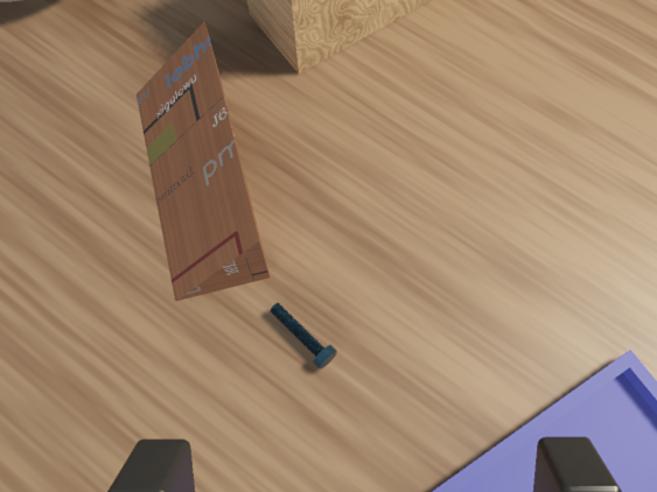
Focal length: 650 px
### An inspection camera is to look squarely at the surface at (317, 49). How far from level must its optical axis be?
0°

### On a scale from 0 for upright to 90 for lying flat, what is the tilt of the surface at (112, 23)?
90°

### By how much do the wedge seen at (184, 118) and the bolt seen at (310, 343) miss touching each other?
1.3 cm

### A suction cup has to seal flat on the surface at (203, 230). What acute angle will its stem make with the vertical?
42°

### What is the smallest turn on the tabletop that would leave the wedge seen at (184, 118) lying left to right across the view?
75°

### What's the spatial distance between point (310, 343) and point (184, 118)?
10.5 cm

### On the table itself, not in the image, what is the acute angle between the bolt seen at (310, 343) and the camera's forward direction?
41°

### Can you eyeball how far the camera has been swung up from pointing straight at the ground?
25°

